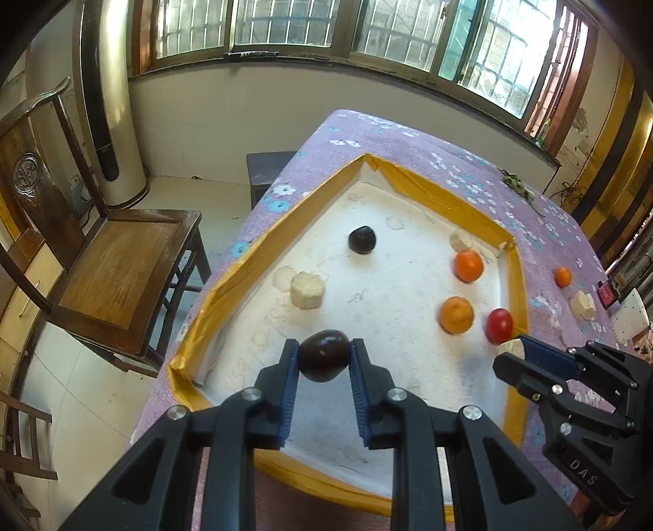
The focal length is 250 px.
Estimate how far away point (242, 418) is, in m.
0.066
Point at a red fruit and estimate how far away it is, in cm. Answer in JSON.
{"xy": [500, 323], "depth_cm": 18.7}
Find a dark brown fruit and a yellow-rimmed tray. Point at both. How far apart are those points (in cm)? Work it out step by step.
Dark brown fruit: at (325, 353), depth ≈ 11.1 cm
Yellow-rimmed tray: at (409, 210), depth ≈ 29.3 cm
Offset across the image ≈ 16.1 cm
Depth offset = 29.3 − 11.1 = 18.2 cm
Distance = √(offset across the image² + depth offset²) = √(16.1² + 18.2²) = 24.3 cm
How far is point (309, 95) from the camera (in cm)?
101.0
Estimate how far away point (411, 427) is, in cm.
6.2
